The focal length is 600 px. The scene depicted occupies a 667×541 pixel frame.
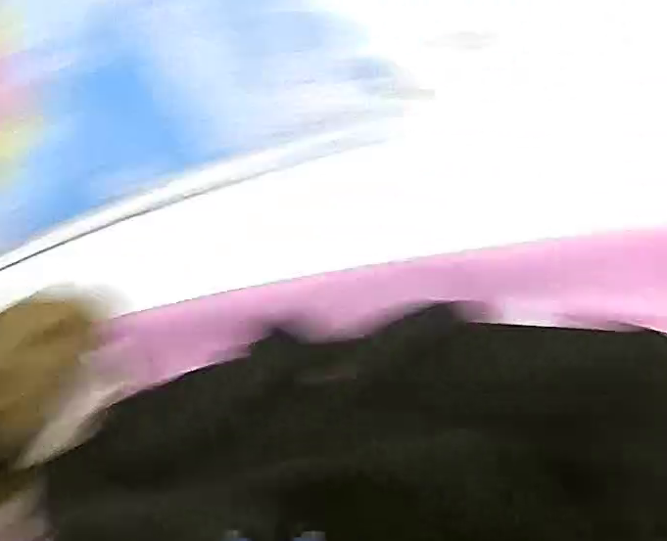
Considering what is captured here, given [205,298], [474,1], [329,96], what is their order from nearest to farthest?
[474,1]
[329,96]
[205,298]

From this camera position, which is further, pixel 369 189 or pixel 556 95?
pixel 369 189

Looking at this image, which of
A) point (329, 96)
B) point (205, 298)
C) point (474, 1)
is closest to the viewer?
point (474, 1)

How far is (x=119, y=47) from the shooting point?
395 millimetres

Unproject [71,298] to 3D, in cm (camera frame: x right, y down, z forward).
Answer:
(-25.1, 2.0, 55.0)

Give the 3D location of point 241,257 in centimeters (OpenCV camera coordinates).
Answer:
(-7.2, -1.1, 47.9)

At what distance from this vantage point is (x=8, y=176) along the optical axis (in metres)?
0.484

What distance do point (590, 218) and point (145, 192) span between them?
1.076 feet

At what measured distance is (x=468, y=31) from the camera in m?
0.342

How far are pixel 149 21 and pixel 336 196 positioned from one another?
0.590 feet

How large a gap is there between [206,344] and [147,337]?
64 millimetres

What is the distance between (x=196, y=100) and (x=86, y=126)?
3.90 inches

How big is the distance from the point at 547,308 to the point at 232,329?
246mm

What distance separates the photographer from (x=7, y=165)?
18.75 inches

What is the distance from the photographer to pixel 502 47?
0.343 m

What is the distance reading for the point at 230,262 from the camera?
18.97 inches

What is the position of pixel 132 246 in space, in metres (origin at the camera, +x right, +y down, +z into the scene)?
(-0.169, -0.025, 0.498)

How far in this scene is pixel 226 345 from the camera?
494 millimetres

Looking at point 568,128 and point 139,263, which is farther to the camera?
point 139,263

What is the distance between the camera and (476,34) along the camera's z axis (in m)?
0.342

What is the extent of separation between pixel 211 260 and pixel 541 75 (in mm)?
290

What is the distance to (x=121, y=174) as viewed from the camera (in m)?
0.459

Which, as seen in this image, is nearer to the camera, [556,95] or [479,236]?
[556,95]
